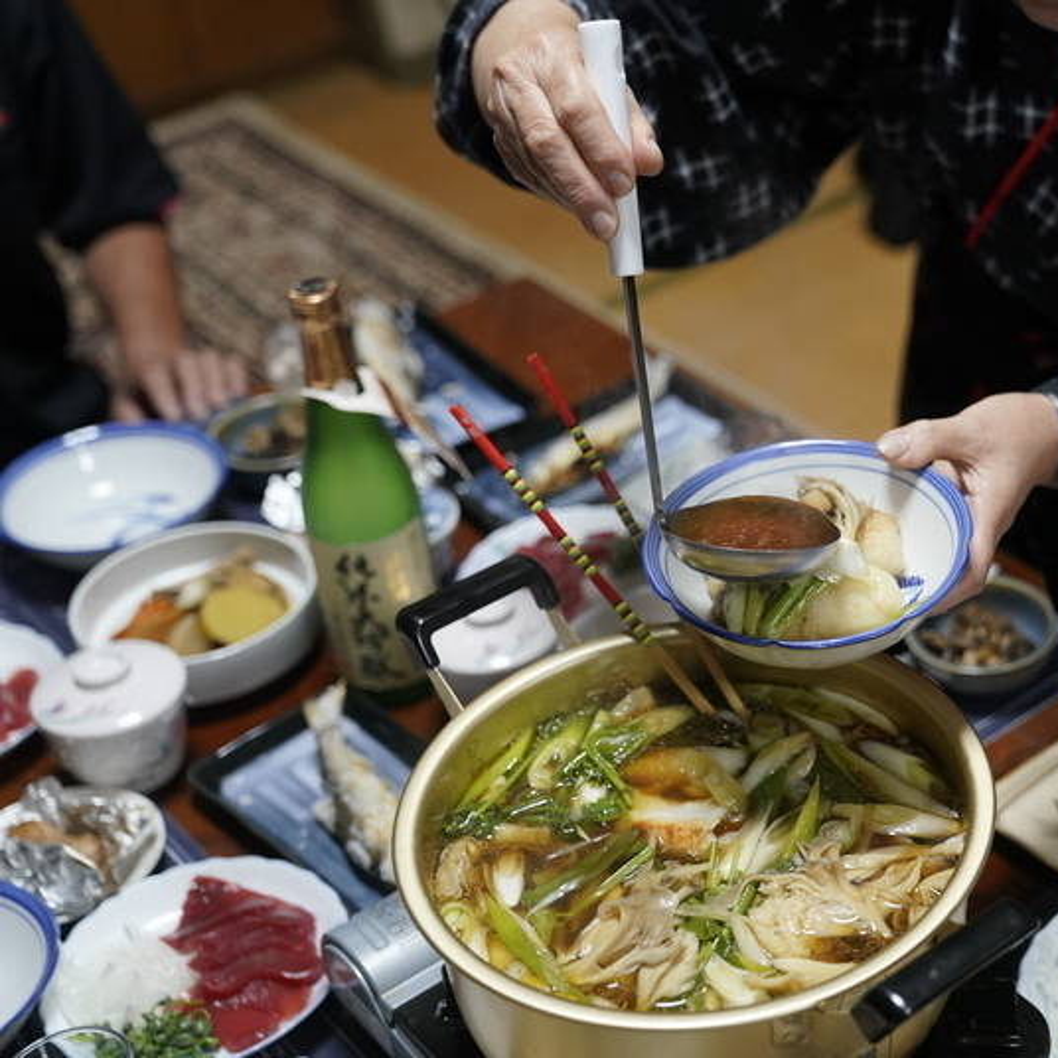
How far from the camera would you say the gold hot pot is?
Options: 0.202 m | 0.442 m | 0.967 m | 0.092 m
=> 0.967 m
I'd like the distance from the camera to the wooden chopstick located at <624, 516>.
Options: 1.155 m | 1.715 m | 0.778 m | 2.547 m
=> 1.155 m
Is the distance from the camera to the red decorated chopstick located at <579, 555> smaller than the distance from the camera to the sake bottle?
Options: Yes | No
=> Yes
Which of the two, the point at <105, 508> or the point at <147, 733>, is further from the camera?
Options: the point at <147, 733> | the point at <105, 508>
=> the point at <105, 508>
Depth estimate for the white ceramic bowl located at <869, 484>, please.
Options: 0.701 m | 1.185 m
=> 1.185 m
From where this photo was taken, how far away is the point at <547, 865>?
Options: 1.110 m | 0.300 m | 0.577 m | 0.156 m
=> 1.110 m
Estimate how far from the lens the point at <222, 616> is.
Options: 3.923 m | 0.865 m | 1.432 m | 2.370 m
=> 1.432 m
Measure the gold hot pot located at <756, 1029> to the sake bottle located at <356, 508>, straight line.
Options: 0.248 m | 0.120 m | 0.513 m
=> 0.513 m
